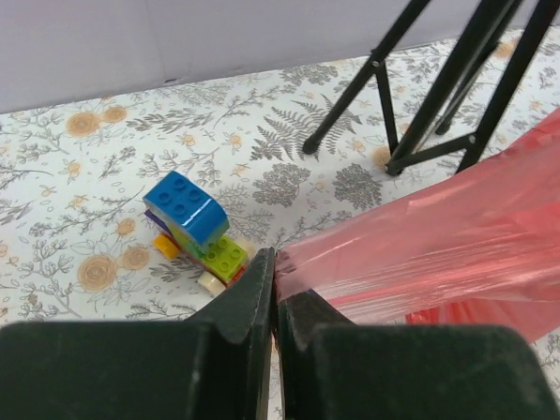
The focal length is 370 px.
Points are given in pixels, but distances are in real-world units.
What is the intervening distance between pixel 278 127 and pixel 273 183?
0.272 ft

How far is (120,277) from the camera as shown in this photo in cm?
37.7

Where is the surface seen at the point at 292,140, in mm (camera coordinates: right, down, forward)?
(15, -88, 466)

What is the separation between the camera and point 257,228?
409 millimetres

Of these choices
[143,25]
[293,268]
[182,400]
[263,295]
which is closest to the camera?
[182,400]

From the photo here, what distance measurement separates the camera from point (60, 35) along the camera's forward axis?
409 mm

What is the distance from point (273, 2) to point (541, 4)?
31.3 cm

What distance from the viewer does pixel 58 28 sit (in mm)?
402

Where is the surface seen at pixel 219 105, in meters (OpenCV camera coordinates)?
(-0.079, -0.138, 0.487)

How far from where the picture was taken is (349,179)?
44.4cm

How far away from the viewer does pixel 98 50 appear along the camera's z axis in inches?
17.16

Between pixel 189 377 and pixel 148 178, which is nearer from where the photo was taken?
pixel 189 377

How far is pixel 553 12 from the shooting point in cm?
21.4

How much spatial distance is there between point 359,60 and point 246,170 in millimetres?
250

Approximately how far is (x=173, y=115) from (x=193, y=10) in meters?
0.126

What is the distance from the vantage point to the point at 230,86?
50.3cm

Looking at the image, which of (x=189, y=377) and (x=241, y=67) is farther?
(x=241, y=67)

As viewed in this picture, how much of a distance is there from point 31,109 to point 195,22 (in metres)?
0.244

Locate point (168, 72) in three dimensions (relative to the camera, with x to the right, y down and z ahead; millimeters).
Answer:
(-149, -183, 490)

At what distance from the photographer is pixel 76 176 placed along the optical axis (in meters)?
0.429

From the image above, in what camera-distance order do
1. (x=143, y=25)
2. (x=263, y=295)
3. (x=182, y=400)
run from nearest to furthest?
(x=182, y=400) < (x=263, y=295) < (x=143, y=25)

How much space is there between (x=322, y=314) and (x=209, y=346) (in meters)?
0.053

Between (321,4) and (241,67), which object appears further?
(241,67)
